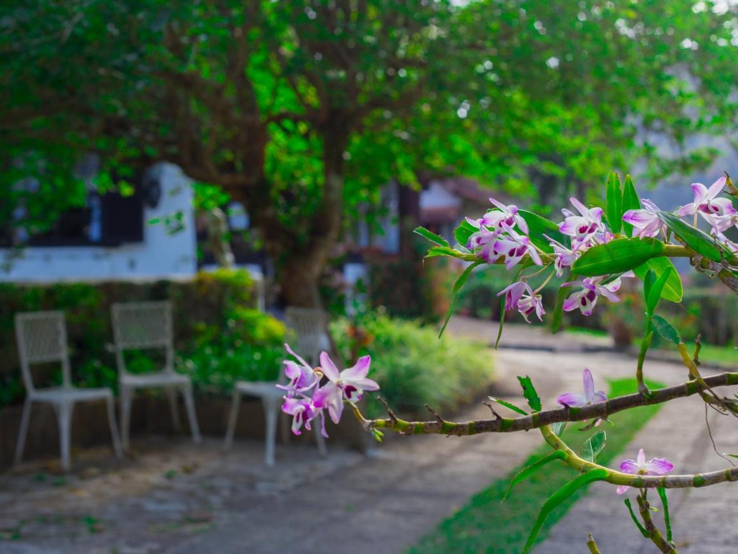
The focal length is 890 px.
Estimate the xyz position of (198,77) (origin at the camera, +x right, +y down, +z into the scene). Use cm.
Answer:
(-121, -141, 630)

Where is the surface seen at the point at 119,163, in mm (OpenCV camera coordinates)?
(-2109, -961, 7529)

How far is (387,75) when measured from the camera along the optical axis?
699 centimetres

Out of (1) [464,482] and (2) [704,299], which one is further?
(2) [704,299]

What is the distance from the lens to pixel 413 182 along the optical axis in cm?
1029

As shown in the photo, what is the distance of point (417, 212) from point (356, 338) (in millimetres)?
5678

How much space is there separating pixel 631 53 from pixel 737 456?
565 centimetres

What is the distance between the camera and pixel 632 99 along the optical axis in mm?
6628

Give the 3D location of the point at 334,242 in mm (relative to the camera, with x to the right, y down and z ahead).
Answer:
(-310, -310, 8009)

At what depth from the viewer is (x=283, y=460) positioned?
6.55 m

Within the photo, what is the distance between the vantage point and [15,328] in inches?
279

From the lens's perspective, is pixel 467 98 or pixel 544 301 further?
pixel 544 301

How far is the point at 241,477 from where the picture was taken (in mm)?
6033

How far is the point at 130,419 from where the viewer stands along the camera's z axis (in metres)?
7.63

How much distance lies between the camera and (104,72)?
18.8 feet

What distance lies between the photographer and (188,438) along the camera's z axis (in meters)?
7.47

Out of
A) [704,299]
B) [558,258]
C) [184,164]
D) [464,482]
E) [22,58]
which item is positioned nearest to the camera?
[558,258]

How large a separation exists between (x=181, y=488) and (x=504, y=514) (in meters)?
2.17

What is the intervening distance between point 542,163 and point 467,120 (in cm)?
215

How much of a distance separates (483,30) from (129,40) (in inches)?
104

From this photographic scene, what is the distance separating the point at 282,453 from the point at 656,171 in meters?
4.35

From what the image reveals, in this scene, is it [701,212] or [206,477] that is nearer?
[701,212]

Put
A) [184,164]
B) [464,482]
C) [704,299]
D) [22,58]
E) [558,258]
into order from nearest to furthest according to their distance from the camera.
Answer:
1. [558,258]
2. [22,58]
3. [464,482]
4. [184,164]
5. [704,299]
